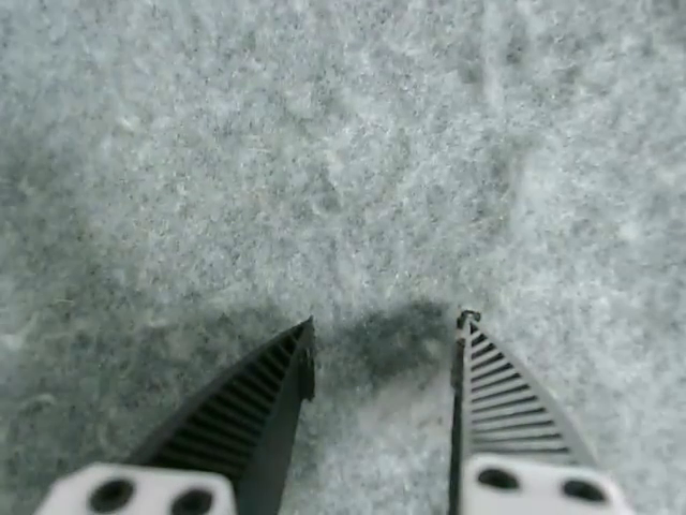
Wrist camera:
Quick one: point (x=379, y=195) nearer the lens than point (x=492, y=408)? (yes/no)
no

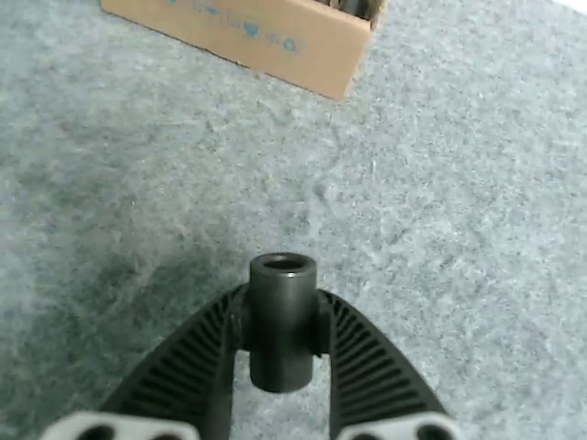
Quick one: point (x=203, y=244) nearer the lens than point (x=141, y=83)? (yes/no)
yes

